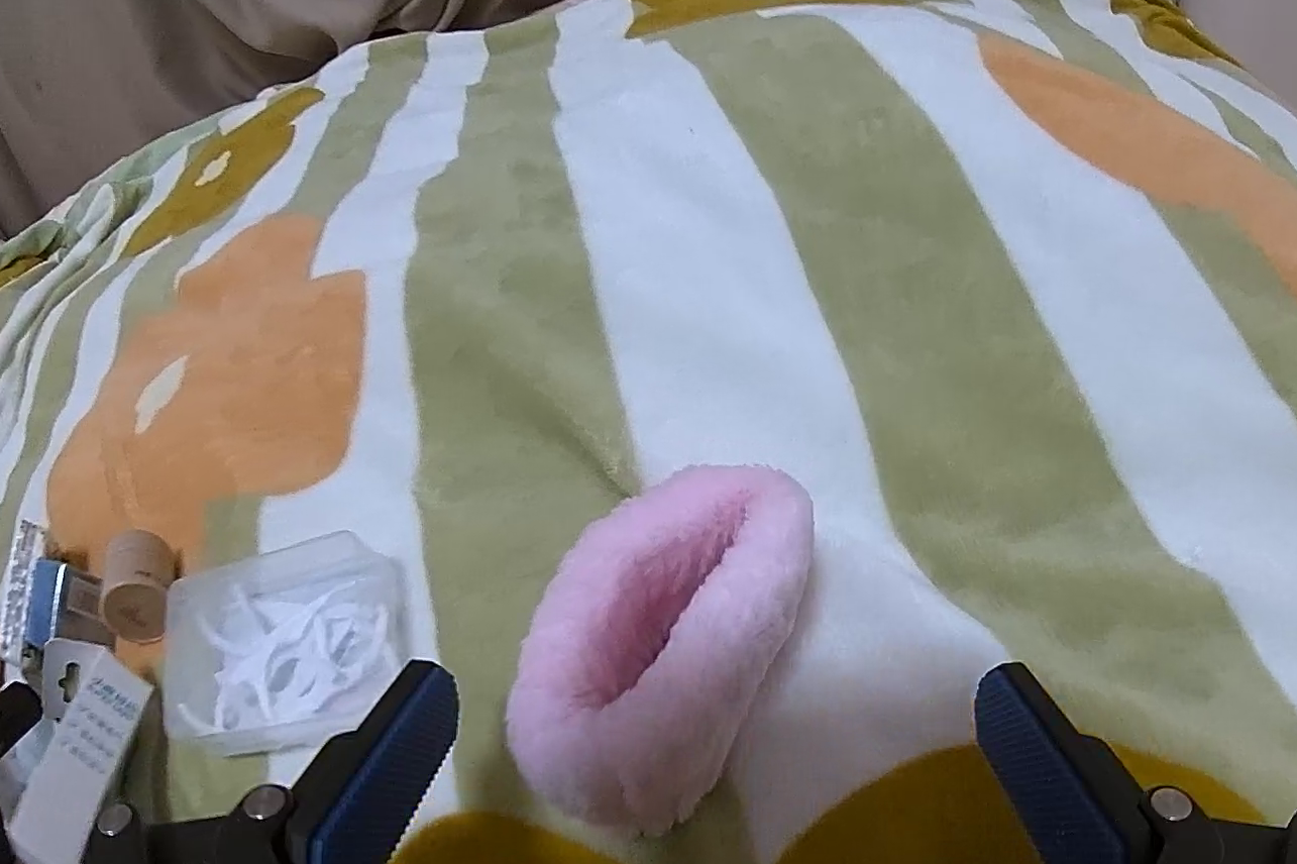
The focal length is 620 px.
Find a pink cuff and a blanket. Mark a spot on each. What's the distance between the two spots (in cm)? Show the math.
Pink cuff: at (659, 644), depth ≈ 11.4 cm
Blanket: at (711, 230), depth ≈ 20.0 cm
Gap in the image plane ≈ 12.0 cm
Depth gap = 20.0 - 11.4 = 8.6 cm
Total distance = √(gap in the image plane² + depth gap²) = √(12.0² + 8.6²) = 14.8 cm
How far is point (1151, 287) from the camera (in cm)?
16.2
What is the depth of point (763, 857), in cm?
11.7
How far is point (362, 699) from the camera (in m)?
0.15
